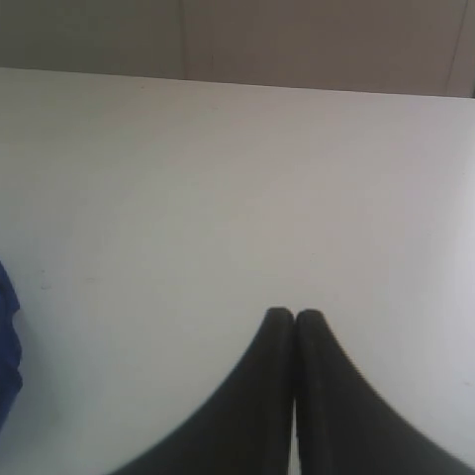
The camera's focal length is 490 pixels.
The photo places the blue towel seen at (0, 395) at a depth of 27 cm.
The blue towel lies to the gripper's left.
